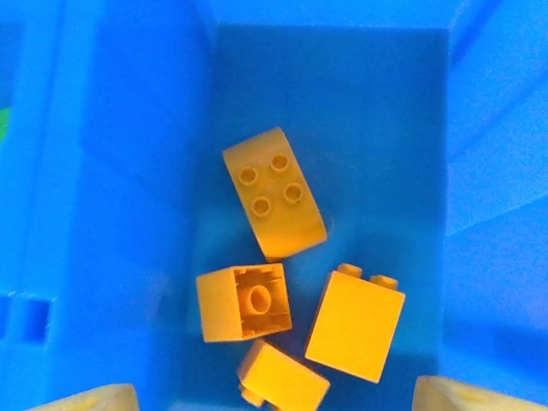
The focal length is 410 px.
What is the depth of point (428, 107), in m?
0.210
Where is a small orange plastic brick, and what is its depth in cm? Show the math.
Pixel: (280, 206)
Opposite edges: (251, 138), (299, 251)
Span in the image = √((299 − 251)² + (251 − 138)²) = 123 px
Real span ≈ 6.1 cm
Depth = focal length × real span / span in the image = 410 × 6.1 / 123 = 20.3 cm
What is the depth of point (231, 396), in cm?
20.0
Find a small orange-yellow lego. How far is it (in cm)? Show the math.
Pixel: (272, 378)
Opposite edges: (269, 403), (294, 360)
Span in the image = √((294 − 269)² + (403 − 360)²) = 50 px
Real span ≈ 2.1 cm
Depth = focal length × real span / span in the image = 410 × 2.1 / 50 = 17.2 cm
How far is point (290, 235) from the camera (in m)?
0.191
